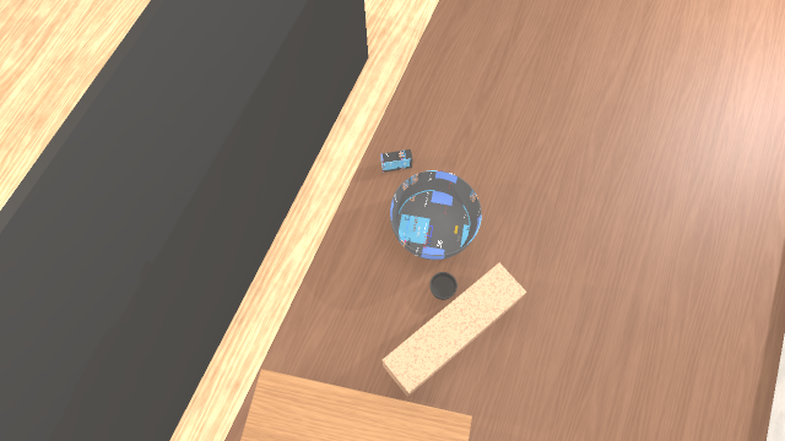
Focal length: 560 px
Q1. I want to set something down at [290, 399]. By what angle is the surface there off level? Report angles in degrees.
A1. 0

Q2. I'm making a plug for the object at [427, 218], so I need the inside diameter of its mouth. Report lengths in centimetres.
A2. 14

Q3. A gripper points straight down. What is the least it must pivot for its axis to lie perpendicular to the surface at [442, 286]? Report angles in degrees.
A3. 0

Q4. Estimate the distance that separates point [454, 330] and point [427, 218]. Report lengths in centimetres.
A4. 22

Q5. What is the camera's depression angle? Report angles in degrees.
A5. 69

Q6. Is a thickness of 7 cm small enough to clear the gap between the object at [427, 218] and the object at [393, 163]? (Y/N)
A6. N

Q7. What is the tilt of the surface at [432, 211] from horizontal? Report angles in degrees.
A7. 0

